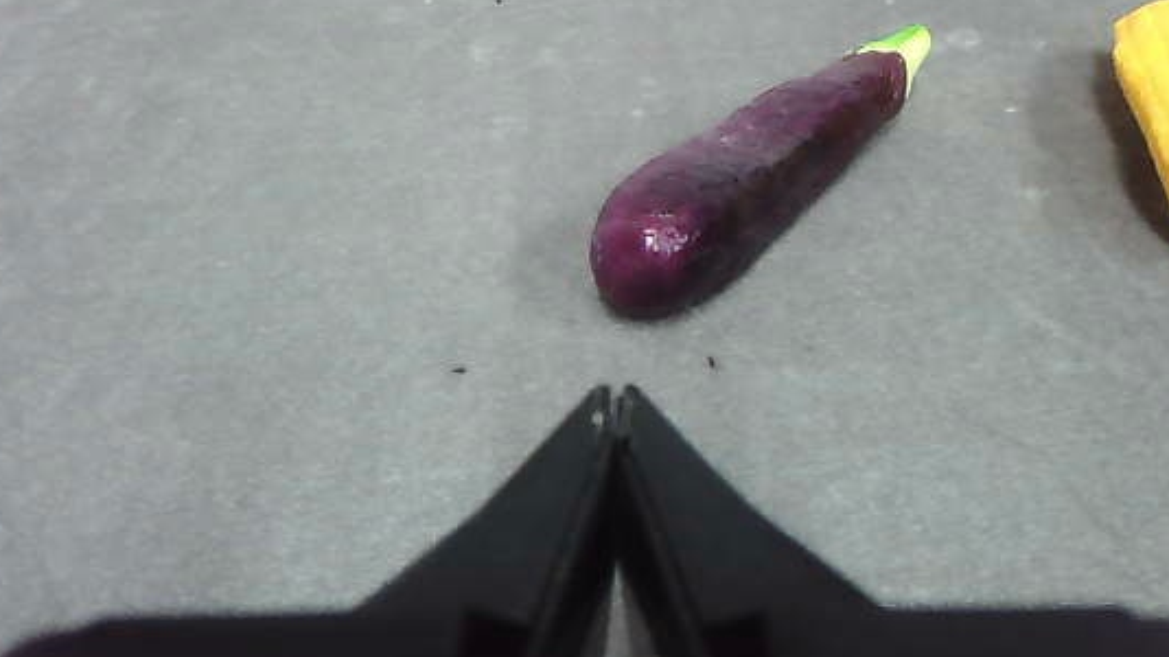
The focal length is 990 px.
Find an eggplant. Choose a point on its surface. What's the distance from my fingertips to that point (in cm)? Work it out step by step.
Where the fingertips would meet: pixel (613, 419), depth ≈ 13.3 cm
Eggplant: pixel (692, 217), depth ≈ 27.3 cm
Forward = object depth − fingertip depth = 27.3 − 13.3 = 14.0 cm
Right of the fingertips ≈ 2.2 cm
Down from the fingertips ≈ -2.7 cm
Total distance = √(forward² + right² + down²) = √(14.0² + 2.2² + (-2.7)²) = 14.4 cm
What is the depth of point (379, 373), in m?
0.286
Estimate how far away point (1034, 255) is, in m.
0.311
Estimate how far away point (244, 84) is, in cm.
42.1
